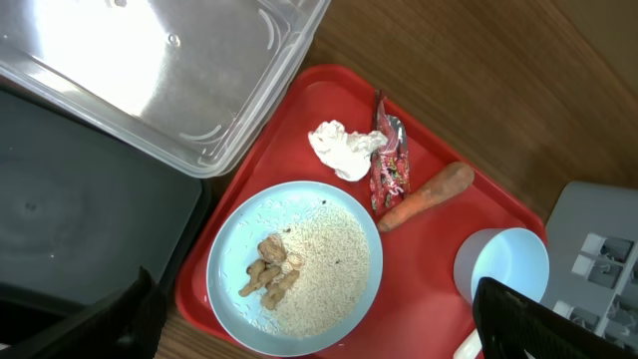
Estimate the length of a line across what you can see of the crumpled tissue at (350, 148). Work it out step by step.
Actual size ≈ 6.4 cm
Edge pixels: (318, 127), (370, 161)
Size in pixels = √((370 − 318)² + (161 − 127)²) = 62 px
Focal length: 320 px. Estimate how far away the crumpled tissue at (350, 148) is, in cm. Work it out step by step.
Depth = focal length × actual size ÷ size in pixels = 320 × 6.4 ÷ 62 = 33.0 cm
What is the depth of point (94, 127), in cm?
28.4
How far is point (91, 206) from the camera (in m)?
0.29
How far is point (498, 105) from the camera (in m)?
0.42
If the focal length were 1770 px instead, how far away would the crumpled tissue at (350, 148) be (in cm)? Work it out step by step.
Depth = focal length × actual size ÷ size in pixels = 1770 × 6.4 ÷ 62 = 182.7 cm
